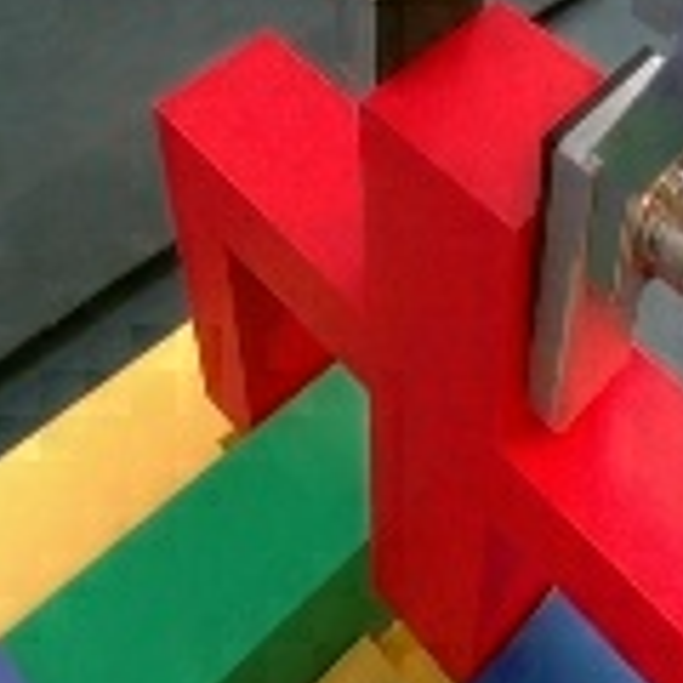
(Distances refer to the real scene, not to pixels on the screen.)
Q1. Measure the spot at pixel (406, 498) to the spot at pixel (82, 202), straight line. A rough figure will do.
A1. Approximately 0.22 m

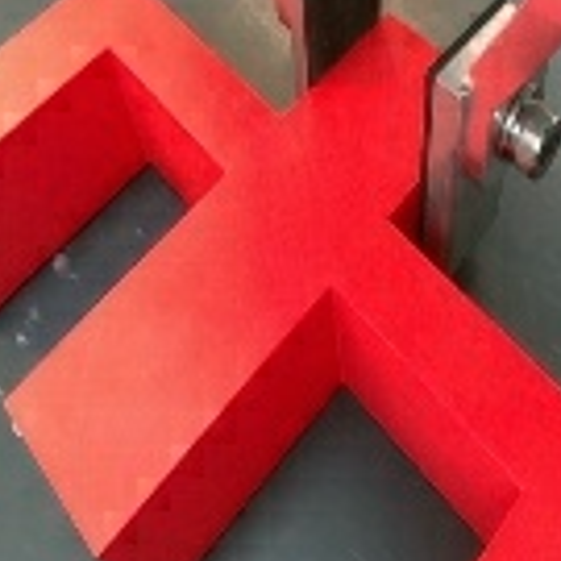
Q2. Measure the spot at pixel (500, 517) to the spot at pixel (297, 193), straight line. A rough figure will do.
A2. Approximately 0.07 m

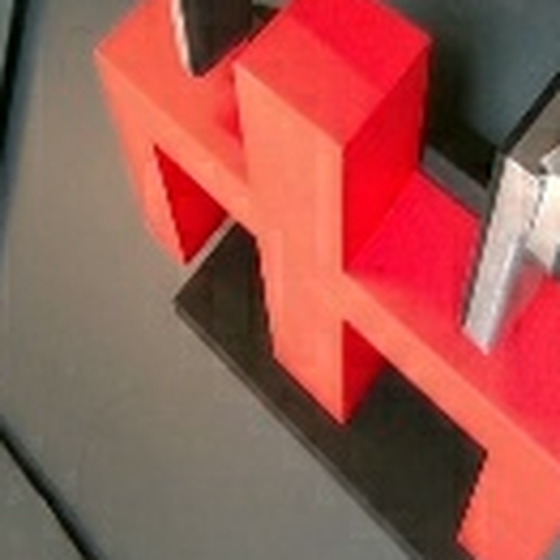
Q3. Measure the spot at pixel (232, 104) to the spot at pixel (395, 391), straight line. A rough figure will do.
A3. Approximately 0.09 m

